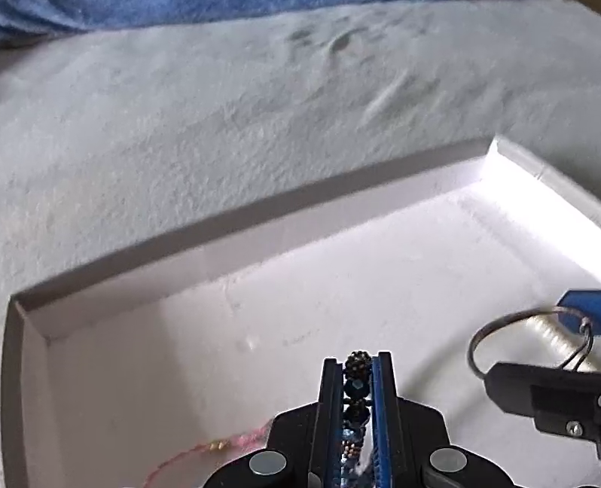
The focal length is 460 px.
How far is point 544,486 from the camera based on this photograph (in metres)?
0.141

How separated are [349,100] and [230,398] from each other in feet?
0.986

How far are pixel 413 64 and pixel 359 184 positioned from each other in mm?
294

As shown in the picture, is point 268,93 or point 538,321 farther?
point 268,93

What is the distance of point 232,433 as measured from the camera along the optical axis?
0.173 meters

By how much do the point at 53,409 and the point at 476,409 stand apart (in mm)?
186

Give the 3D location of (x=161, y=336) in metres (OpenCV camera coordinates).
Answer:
(-0.067, 0.043, 0.212)

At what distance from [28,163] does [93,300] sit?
0.229 m

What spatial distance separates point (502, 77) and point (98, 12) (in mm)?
674

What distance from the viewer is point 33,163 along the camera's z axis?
1.180 ft

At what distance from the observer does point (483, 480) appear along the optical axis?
0.213 feet

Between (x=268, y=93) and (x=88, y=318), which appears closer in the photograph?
(x=88, y=318)

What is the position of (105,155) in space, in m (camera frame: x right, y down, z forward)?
(-0.161, -0.073, 0.354)

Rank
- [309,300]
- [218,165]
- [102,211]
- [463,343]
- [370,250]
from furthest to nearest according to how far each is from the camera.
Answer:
[218,165], [102,211], [370,250], [309,300], [463,343]

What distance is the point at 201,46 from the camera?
1.857 ft

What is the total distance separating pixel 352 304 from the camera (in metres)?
0.219

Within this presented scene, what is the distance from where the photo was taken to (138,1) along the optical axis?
0.705 meters

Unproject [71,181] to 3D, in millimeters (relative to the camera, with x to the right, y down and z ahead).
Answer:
(-181, -50, 331)

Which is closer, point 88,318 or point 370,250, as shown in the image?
point 88,318

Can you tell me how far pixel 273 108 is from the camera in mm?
393

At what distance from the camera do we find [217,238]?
8.87 inches

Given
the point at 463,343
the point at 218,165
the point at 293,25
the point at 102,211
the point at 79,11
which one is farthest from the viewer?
the point at 79,11

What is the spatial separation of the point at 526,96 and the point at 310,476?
0.450 meters
